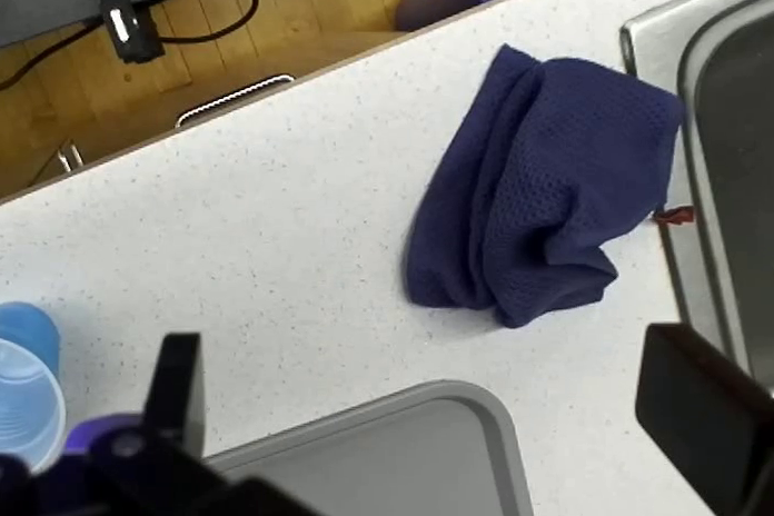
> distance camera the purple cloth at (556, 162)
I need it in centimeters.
49.6 cm
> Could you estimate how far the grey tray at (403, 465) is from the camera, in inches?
24.7 in
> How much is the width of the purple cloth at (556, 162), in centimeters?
12.8 cm
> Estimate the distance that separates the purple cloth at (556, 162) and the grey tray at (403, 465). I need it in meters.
0.263 m
